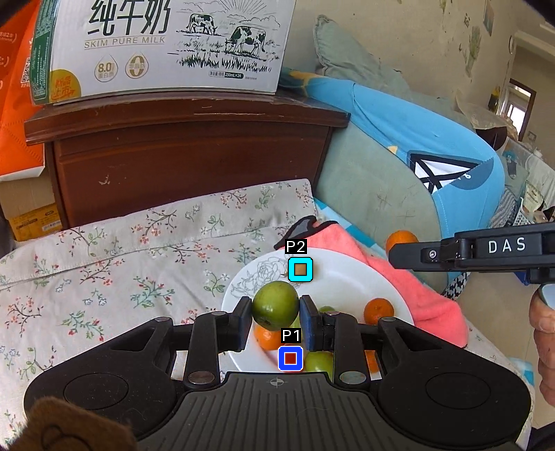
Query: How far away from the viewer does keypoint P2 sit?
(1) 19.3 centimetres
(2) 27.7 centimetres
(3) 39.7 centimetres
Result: 2
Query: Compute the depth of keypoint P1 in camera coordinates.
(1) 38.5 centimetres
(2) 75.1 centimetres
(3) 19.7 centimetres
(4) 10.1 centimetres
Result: 3
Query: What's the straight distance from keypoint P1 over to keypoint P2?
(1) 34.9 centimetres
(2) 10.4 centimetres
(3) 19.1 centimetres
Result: 2
